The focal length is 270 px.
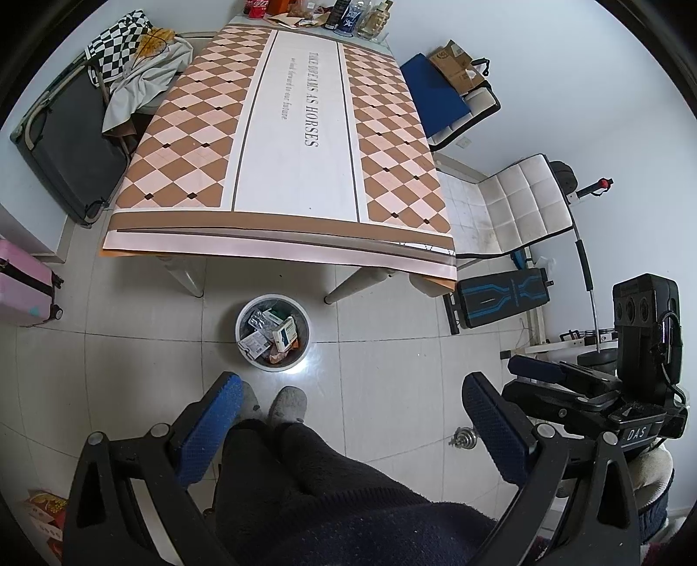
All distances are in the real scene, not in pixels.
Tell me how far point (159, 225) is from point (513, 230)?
1.32 metres

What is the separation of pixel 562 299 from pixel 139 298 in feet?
8.51

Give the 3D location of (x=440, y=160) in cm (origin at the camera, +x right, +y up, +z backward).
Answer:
(70.6, 104.1, -178.8)

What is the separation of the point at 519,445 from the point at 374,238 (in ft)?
1.45

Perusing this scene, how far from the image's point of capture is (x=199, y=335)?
93.6 centimetres

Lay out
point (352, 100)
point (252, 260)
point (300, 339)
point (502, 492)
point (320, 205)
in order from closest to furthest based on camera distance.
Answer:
point (320, 205) → point (352, 100) → point (300, 339) → point (252, 260) → point (502, 492)

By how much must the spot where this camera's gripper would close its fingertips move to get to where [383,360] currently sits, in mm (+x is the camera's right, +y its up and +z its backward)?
(163, -278, -1107)

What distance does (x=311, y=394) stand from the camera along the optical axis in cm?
106.5

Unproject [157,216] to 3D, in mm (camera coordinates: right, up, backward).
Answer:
(-304, 123, -326)

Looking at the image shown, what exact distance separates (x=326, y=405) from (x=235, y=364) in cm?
42.3

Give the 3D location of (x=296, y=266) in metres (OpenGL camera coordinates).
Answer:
(-0.240, 0.129, -1.183)

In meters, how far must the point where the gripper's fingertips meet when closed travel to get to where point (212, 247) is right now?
0.34

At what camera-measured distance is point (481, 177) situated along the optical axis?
1.97 metres

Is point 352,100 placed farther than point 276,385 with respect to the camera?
No

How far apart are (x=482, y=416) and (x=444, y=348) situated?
1428mm

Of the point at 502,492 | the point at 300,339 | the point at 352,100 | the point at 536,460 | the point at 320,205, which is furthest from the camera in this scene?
the point at 502,492

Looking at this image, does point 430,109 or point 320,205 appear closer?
point 320,205

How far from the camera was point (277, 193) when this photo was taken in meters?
0.42

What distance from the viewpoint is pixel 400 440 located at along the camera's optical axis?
1.17 meters

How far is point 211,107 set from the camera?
39.8 centimetres

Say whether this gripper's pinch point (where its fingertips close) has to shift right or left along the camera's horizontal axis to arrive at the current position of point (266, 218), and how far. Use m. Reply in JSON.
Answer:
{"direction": "left", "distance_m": 0.132}

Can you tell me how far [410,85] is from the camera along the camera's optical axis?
998mm

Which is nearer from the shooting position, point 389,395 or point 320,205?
point 320,205

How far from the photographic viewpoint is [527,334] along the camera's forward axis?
1.79 meters

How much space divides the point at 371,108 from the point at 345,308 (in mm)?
859

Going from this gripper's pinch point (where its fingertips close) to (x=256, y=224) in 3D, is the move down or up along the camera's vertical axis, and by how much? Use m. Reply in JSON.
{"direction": "up", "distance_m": 0.144}

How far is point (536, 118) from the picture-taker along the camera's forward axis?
116.5 centimetres
